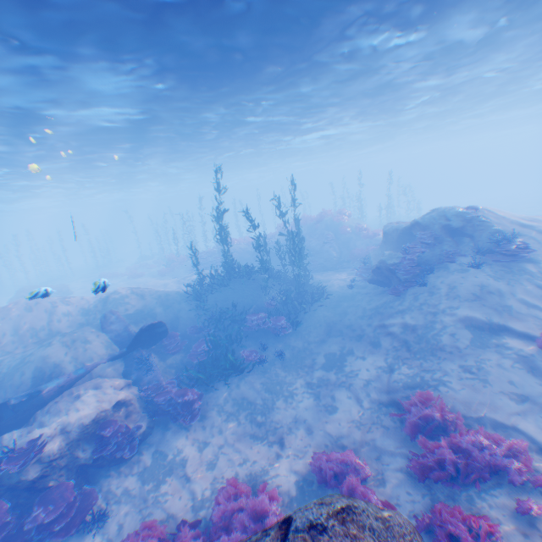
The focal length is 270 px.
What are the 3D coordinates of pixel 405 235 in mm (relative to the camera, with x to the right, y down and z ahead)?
(8250, -2160, 16656)

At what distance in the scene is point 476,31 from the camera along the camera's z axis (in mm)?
13125

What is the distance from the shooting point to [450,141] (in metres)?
60.4

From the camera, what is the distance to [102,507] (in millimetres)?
8031

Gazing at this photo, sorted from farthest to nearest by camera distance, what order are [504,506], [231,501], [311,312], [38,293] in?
[311,312]
[38,293]
[231,501]
[504,506]

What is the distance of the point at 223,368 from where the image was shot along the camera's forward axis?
1194cm

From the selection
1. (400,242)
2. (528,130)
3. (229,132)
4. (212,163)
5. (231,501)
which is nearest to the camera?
(231,501)

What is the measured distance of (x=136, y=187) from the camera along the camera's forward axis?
49.8 metres

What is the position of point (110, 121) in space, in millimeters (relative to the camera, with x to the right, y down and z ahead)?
(-9910, -9230, 16734)

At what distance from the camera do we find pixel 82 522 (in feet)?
24.8

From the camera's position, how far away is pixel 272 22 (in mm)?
9953

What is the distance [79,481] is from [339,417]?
338 inches

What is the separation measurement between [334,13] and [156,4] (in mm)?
6240

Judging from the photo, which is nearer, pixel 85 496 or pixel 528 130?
pixel 85 496

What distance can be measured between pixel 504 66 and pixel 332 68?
538 inches

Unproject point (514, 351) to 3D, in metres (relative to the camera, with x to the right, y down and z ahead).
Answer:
(7.76, 2.58, 8.63)

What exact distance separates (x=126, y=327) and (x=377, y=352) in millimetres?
11656

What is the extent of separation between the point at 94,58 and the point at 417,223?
16115 millimetres

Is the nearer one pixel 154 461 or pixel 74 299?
pixel 154 461

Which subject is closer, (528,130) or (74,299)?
(74,299)

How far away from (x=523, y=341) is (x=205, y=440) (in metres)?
11.5

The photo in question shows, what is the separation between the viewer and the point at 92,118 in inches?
622

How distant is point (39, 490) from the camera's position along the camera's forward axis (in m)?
7.91
